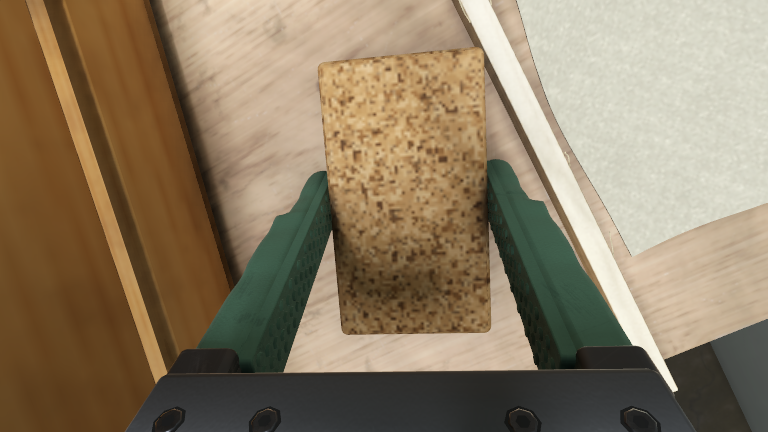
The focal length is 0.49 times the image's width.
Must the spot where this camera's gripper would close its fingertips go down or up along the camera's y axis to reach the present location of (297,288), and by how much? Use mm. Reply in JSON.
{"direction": "down", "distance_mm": 35}

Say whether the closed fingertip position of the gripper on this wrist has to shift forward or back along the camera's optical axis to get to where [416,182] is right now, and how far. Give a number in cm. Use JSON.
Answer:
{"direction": "back", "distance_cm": 2.1}

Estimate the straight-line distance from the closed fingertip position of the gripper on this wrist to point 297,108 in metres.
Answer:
0.091

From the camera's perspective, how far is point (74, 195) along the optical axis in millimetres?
137

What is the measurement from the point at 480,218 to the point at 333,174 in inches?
2.32

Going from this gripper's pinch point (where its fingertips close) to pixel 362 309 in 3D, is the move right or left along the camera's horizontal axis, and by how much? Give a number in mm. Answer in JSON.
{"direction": "left", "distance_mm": 19}

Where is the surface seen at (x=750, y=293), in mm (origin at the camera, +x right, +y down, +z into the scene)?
(198, 42, 208)

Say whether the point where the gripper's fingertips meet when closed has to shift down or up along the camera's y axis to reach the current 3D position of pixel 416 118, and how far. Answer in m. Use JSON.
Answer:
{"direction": "up", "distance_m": 0.022}

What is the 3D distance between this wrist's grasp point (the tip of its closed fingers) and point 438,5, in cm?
10.3

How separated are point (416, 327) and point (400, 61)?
0.338 ft

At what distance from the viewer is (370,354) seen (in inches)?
9.34

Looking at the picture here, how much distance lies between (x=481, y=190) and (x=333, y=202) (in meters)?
0.057

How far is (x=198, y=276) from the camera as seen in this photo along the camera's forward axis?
0.195 metres

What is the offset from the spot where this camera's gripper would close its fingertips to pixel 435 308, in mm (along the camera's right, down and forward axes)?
(10, 51, -13)

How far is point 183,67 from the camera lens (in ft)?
0.724

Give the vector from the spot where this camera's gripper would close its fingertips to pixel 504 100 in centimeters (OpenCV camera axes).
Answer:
(5.2, -4.5, 3.1)

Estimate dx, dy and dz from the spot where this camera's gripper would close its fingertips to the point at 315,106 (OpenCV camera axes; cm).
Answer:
(-4.9, -4.7, 4.9)

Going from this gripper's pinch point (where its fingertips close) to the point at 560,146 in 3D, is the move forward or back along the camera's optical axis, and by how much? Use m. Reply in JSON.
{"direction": "forward", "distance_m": 0.039}

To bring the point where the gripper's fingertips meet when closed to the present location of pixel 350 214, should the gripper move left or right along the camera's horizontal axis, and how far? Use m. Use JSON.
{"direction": "left", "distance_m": 0.024}

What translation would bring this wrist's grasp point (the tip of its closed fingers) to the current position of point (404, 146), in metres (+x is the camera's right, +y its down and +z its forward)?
(-0.003, -0.012, -0.023)
